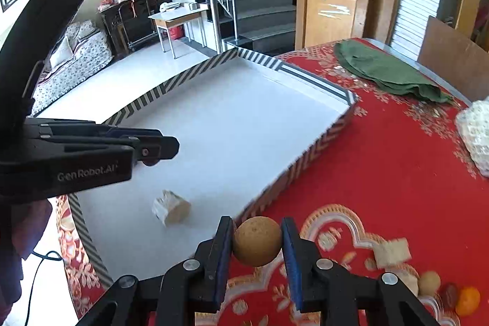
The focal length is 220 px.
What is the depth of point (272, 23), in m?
2.070
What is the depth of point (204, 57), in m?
2.045
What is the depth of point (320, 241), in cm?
17.6
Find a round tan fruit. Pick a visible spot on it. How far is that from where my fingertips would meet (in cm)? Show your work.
Where the fingertips would meet: at (254, 228), depth ≈ 12.9 cm
Round tan fruit: at (257, 246), depth ≈ 10.3 cm
Forward = object depth - fingertip depth = 10.3 - 12.9 = -2.6 cm
Right of the fingertips ≈ 0.1 cm
Down from the fingertips ≈ 0.2 cm
Distance = √(forward² + right² + down²) = √((-2.6)² + 0.1² + 0.2²) = 2.6 cm
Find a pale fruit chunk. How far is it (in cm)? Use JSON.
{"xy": [171, 207], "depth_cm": 17.0}
